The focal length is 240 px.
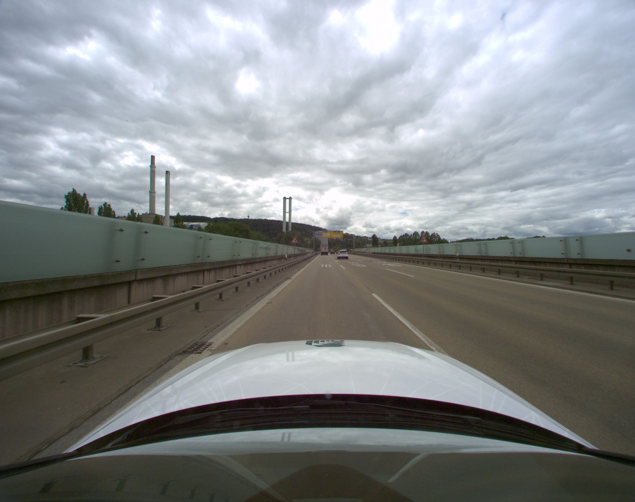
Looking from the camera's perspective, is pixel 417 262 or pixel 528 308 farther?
pixel 417 262

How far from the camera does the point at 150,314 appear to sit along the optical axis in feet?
12.4

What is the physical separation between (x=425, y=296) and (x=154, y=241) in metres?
7.95

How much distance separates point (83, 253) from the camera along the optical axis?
4.01 m

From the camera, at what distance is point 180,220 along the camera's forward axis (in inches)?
2865

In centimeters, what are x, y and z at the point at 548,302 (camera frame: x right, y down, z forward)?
(654, 149, 684)

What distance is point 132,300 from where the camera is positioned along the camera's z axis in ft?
16.6

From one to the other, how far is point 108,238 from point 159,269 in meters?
1.37

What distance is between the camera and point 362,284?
35.4 feet

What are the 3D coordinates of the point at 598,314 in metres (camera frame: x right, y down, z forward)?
(6.37, 1.48, 5.48)

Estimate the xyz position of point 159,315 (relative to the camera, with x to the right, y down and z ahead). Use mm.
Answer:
(-2699, 1079, 3942)

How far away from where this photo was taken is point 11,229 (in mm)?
3056

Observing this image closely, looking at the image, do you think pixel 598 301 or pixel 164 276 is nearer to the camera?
pixel 164 276

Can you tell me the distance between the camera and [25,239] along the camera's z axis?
3.19 metres

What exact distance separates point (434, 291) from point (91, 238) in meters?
9.52

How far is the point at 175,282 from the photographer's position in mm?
6480

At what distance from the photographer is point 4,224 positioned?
2982 mm

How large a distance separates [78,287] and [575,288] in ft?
46.7

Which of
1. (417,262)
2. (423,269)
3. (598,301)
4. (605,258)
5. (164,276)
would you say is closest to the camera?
(164,276)

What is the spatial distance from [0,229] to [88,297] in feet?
5.08

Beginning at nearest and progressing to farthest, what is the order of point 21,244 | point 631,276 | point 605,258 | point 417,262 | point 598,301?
point 21,244 < point 598,301 < point 631,276 < point 605,258 < point 417,262

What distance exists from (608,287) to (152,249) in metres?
14.5

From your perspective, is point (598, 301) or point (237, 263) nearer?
point (598, 301)
